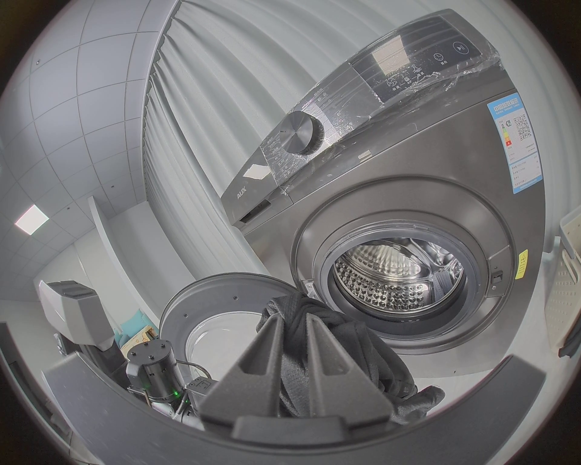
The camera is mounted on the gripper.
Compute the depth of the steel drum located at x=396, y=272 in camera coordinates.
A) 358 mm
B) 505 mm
B
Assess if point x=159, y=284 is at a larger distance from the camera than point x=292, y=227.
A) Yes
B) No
A
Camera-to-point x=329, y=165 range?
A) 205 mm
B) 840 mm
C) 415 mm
A
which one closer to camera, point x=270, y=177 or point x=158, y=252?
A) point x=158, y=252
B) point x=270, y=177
B
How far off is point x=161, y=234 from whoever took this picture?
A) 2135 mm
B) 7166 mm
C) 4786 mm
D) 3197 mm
D
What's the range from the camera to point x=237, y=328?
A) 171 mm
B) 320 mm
B
